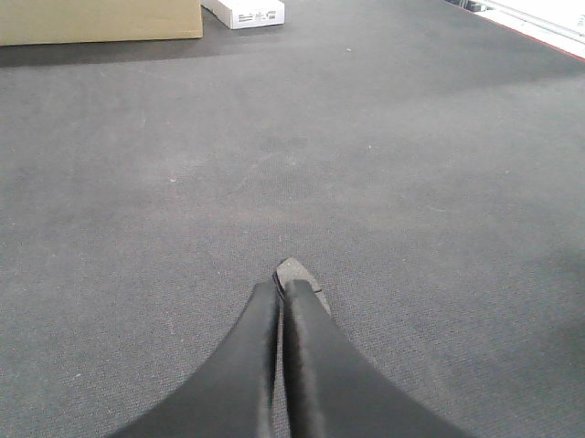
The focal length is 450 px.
(1) Give me the depth of point x=308, y=299. Use centimeters.
Solution: ~10.6 cm
(2) how far apart point x=294, y=150 and point x=253, y=233
Use centimeters.
Solution: ~18.5 cm
(3) Estimate the distance between the camera and point x=135, y=323. Use centimeters.
Solution: ~38.8 cm
